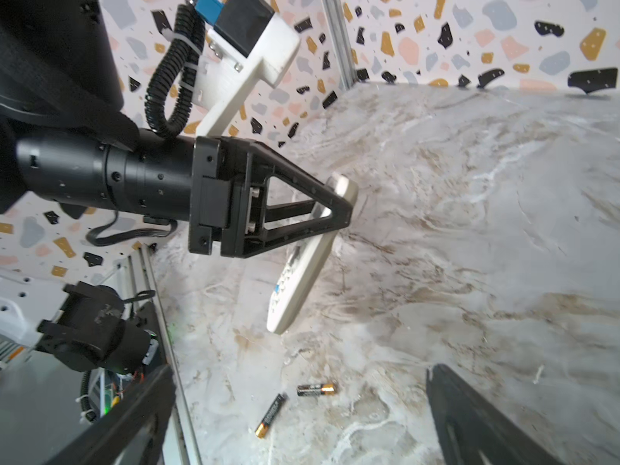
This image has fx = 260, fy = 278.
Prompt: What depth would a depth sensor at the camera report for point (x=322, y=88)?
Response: 774 millimetres.

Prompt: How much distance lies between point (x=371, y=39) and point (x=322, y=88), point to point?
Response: 170 millimetres.

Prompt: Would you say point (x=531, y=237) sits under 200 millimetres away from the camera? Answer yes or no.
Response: No.

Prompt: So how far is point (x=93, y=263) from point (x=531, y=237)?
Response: 834 millimetres.

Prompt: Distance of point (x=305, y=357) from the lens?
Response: 323 millimetres.

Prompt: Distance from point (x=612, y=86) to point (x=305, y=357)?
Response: 593 millimetres.

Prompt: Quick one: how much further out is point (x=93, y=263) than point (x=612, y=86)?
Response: 196 millimetres.

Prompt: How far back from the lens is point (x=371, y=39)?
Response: 671 millimetres.

